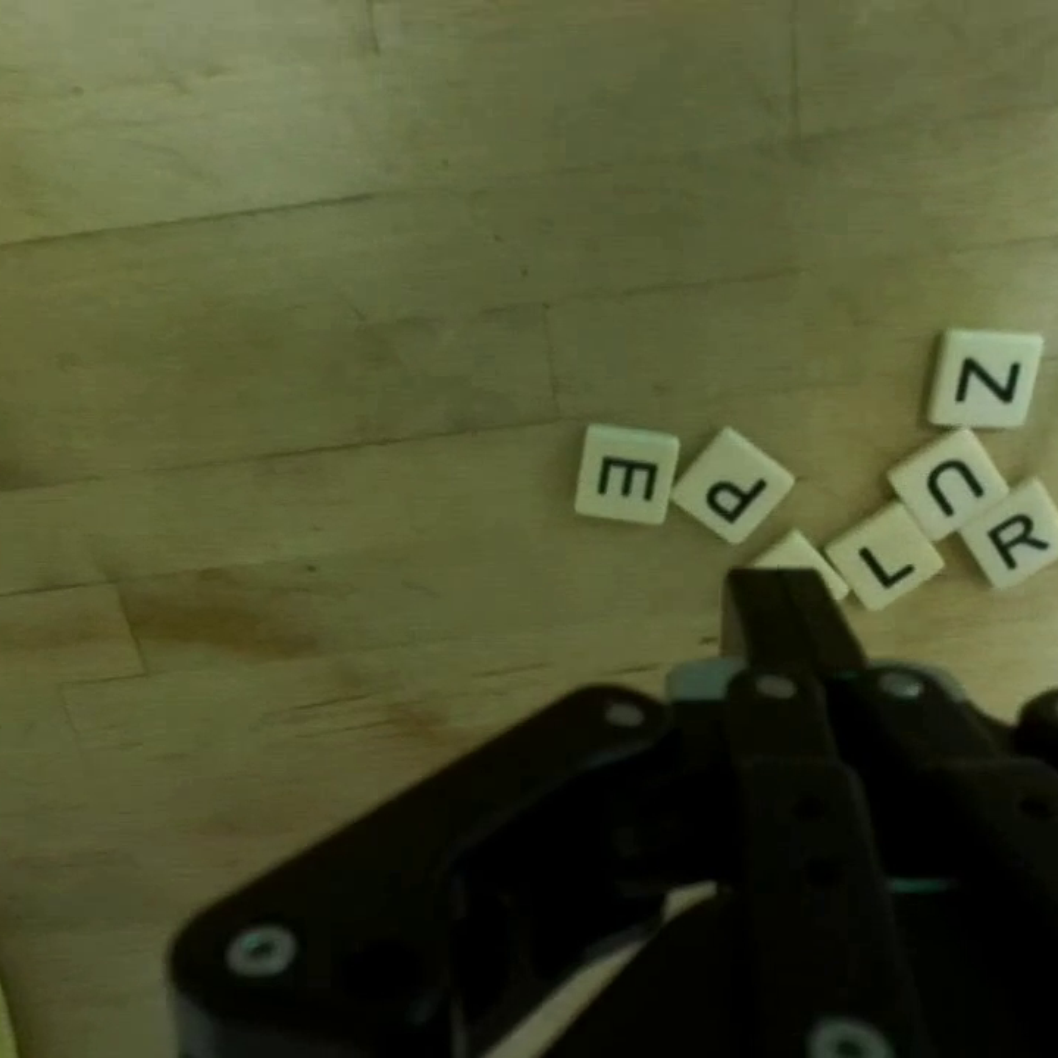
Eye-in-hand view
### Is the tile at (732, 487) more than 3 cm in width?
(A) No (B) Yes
A

